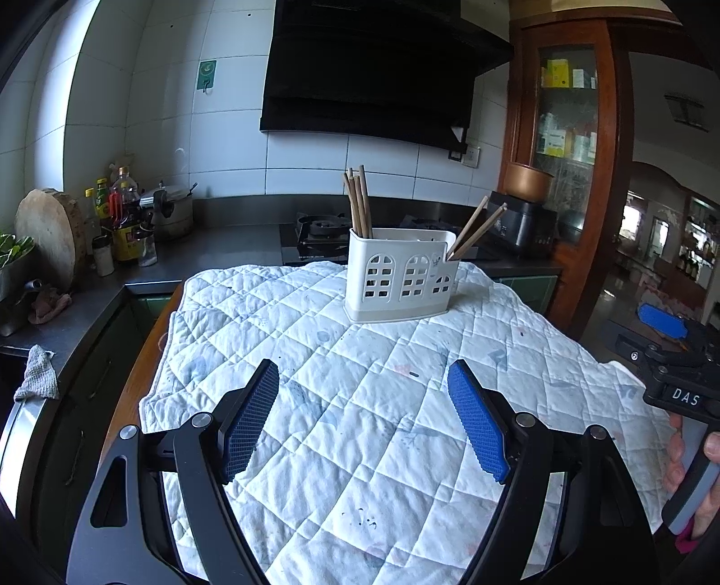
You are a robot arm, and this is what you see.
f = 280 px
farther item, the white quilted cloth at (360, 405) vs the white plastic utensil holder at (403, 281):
The white plastic utensil holder.
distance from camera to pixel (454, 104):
0.97 m.
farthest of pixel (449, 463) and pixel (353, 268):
Pixel (353, 268).
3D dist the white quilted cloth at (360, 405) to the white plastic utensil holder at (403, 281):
0.21 m.
